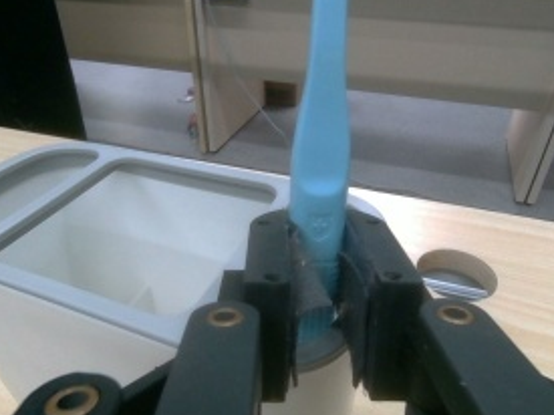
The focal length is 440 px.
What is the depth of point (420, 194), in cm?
158.6
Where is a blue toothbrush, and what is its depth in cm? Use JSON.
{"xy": [323, 140], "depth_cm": 9.1}
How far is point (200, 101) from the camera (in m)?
1.652
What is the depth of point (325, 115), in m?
0.090
